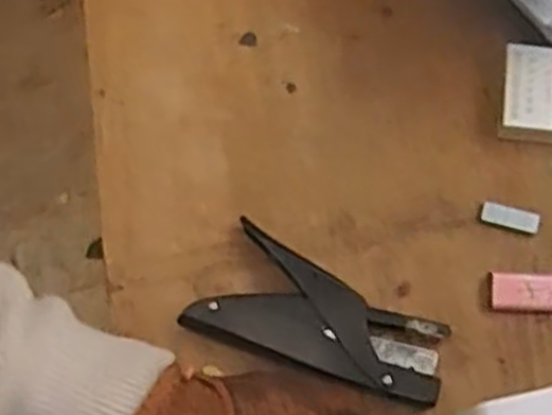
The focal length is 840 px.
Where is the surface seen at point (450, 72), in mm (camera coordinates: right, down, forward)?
(113, -87, 539)

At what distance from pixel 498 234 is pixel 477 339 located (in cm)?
6.7

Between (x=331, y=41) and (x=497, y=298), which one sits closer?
(x=497, y=298)

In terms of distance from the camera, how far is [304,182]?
1.731 ft

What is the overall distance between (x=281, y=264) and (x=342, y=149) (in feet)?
0.293

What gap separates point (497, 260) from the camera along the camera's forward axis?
507mm

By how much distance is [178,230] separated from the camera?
52.4cm

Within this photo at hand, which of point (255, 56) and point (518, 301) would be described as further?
point (255, 56)

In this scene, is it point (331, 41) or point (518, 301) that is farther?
point (331, 41)

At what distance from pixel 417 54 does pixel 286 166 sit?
0.114 metres

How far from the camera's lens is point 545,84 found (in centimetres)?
51.2

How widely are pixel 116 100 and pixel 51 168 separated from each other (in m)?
0.926

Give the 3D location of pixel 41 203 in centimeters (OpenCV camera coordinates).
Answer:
(-38.9, -0.7, 141.3)

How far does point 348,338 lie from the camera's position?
0.477 meters

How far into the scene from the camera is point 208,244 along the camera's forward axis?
523 mm

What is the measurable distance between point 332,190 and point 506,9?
0.165 metres

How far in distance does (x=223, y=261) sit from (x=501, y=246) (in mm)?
173

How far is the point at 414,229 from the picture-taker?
516 mm

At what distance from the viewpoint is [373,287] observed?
1.663 feet

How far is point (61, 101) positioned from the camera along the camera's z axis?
4.881 feet

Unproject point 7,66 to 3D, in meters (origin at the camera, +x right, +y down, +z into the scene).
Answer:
(-0.481, -0.252, 1.538)
